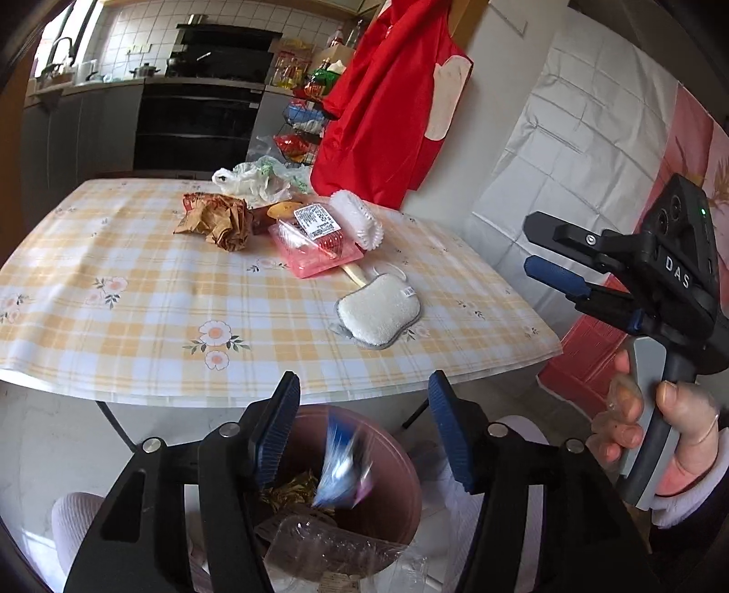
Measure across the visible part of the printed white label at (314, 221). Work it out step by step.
Real size ≈ 5.1 cm
Edge pixels: (303, 229), (328, 212)
Size in pixels = √((328 - 303)² + (229 - 212)²) = 30 px
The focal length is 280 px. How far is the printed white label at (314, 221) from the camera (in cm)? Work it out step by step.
Depth = focal length · real size / size in pixels = 280 · 5.1 / 30 = 47.6 cm
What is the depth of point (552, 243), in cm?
12.3
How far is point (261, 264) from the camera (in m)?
0.417
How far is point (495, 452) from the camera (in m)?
0.067
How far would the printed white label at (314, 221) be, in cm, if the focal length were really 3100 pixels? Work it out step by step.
Depth = focal length · real size / size in pixels = 3100 · 5.1 / 30 = 527.0 cm
